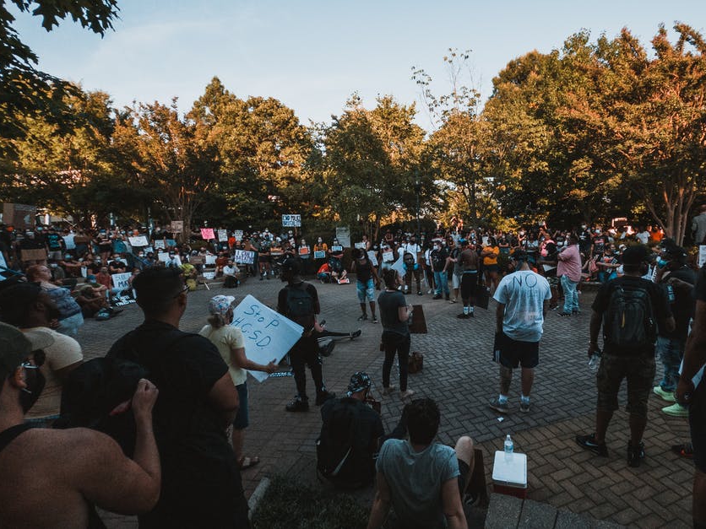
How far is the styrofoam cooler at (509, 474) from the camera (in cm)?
332.4
